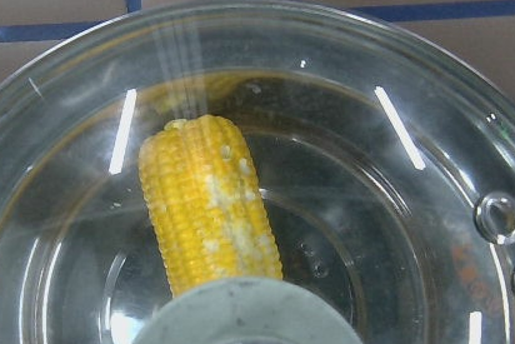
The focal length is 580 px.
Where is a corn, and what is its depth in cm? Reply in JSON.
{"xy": [209, 220], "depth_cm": 24.0}
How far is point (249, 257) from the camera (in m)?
0.242
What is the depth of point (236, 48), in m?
0.207
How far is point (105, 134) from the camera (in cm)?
23.2
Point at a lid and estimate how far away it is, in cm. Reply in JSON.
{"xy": [423, 210], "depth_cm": 24.1}
